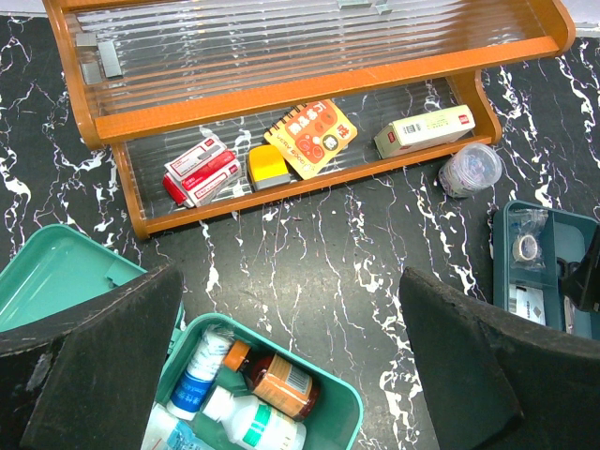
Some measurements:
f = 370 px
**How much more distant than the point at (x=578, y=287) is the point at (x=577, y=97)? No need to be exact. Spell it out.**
one hundred seventy-two millimetres

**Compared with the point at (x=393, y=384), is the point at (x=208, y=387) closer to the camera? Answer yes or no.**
yes

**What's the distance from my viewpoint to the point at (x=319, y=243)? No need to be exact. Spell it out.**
four hundred fifty-one millimetres

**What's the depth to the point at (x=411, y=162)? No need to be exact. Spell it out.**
four hundred seventy-four millimetres

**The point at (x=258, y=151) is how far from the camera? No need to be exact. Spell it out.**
four hundred forty-one millimetres

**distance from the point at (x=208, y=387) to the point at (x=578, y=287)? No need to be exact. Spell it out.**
four hundred thirty-two millimetres

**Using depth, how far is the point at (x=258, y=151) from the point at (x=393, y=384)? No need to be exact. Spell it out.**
three hundred fifteen millimetres

